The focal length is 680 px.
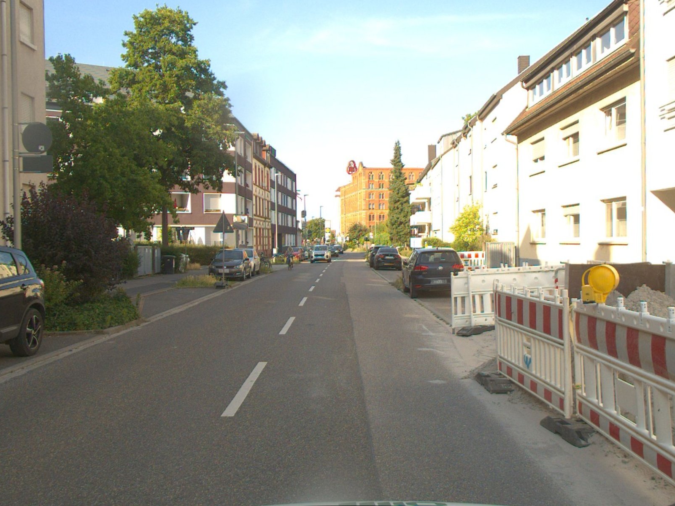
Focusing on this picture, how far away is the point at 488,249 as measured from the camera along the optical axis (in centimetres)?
3780

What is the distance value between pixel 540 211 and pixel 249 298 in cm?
1351

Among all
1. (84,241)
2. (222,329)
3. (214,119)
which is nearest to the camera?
(222,329)

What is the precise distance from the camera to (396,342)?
36.3 feet

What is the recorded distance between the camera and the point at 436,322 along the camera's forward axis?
551 inches

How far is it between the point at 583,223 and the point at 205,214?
4582cm

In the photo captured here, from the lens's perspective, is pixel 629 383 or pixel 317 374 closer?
pixel 629 383

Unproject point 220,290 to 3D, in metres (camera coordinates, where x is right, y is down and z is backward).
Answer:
(-4.30, 1.31, -25.09)

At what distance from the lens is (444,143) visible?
66.3m

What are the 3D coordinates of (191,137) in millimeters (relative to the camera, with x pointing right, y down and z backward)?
(-9529, -7207, -44783)

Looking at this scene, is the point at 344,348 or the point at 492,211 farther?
the point at 492,211

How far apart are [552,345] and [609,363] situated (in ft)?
3.60

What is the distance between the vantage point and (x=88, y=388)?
311 inches

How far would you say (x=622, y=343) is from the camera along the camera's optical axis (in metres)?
4.85

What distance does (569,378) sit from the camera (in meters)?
5.83

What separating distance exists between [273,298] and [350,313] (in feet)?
17.3

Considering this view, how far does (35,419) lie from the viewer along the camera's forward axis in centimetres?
645

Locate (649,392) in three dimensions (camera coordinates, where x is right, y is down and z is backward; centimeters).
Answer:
(210, 90, -453)

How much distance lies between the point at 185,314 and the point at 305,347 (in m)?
6.85

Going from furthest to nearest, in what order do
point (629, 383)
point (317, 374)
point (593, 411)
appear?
point (317, 374) > point (593, 411) > point (629, 383)

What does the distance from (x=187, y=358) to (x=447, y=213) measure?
55.2 metres

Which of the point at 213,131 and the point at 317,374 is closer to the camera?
the point at 317,374

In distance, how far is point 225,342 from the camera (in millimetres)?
11256
